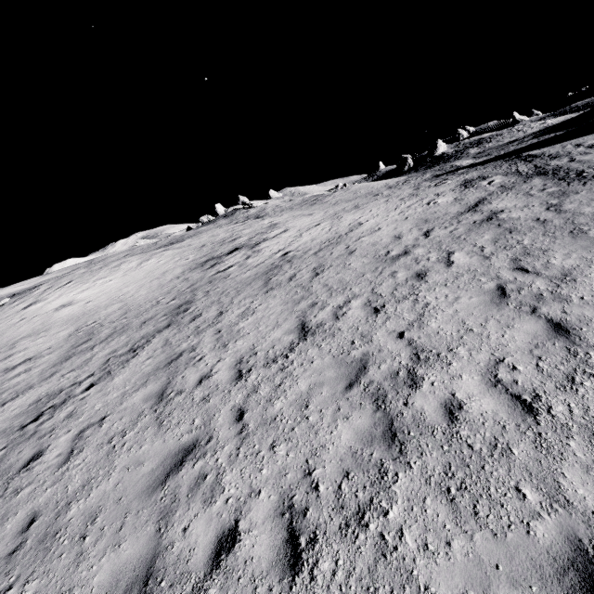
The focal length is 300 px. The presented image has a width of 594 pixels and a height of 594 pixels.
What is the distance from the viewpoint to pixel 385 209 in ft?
61.3

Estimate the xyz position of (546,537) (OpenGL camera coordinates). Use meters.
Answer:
(2.81, -2.72, -3.35)

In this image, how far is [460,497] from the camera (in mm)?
3926

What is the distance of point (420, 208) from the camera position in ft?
53.6

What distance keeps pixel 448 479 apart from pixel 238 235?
22.8 m

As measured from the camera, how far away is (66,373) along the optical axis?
33.9 feet

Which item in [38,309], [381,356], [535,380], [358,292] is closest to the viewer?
[535,380]

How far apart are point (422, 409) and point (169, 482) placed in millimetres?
4722

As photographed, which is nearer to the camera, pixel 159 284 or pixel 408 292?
pixel 408 292

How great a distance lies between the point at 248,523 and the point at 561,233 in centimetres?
1155

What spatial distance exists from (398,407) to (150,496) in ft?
15.3

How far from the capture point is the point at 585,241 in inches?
334

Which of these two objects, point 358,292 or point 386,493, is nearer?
point 386,493

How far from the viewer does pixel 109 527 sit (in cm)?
493

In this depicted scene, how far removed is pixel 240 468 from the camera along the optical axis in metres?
5.21

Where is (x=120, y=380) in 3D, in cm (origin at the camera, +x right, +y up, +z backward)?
(-532, -253, -894)

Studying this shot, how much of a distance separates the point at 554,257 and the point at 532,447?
642cm

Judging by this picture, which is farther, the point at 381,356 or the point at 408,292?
the point at 408,292

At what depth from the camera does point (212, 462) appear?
548cm

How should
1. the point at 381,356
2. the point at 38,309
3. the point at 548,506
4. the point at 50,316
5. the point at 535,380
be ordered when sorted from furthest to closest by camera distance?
the point at 38,309 → the point at 50,316 → the point at 381,356 → the point at 535,380 → the point at 548,506

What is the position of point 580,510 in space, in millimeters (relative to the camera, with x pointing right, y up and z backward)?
(3312, -2499, -3469)

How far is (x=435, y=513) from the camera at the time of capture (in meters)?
3.84

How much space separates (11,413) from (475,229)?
16888 millimetres
